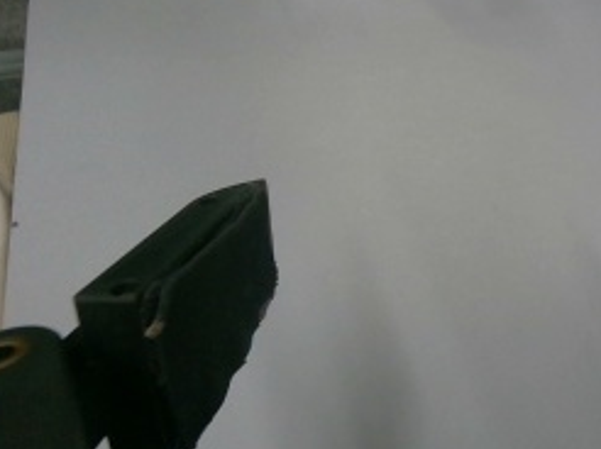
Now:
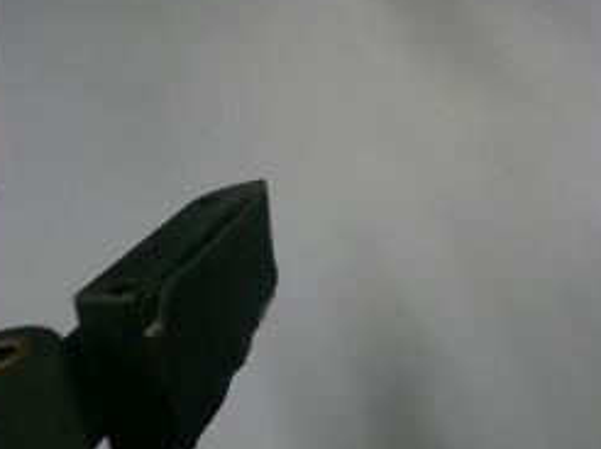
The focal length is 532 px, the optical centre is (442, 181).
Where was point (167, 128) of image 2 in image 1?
[194, 168]
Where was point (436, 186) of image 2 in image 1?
[459, 253]
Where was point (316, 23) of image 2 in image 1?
[348, 71]
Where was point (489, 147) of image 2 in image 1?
[513, 216]
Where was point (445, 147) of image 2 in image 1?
[470, 213]
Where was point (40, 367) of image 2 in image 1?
on the gripper
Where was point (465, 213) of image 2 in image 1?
[486, 284]
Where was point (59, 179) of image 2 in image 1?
[84, 212]
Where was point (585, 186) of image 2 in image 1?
out of view
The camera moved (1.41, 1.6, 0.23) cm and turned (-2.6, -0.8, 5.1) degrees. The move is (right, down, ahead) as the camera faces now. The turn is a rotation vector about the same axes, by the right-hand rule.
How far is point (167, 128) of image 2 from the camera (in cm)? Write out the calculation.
Same point in image 1: (194, 168)
Lens distortion: small
With the camera's turn undone = (194, 168) rotated by (2.6, 0.8, -5.1) degrees = (201, 166)
Parallax in y = 166 - 128 = 38 px
Pixels from centre = 166 - 181 = -15 px
Depth = (focal length * move down - pixels from centre * move ahead) / parallax = (532 * 1.6 - (-15) * 0.23) / 38 = (851.2 - (-3.45)) / 38 = 854.65 / 38 = 22.5 cm
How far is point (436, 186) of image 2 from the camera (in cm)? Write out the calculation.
Same point in image 1: (459, 253)
Lens distortion: small
With the camera's turn undone = (459, 253) rotated by (2.6, 0.8, -5.1) degrees = (472, 227)
Parallax in y = 227 - 186 = 41 px
Pixels from centre = 227 - 181 = 46 px
Depth = (focal length * move down - pixels from centre * move ahead) / parallax = (532 * 1.6 - 46 * 0.23) / 41 = (851.2 - 10.58) / 41 = 840.62 / 41 = 20.5 cm
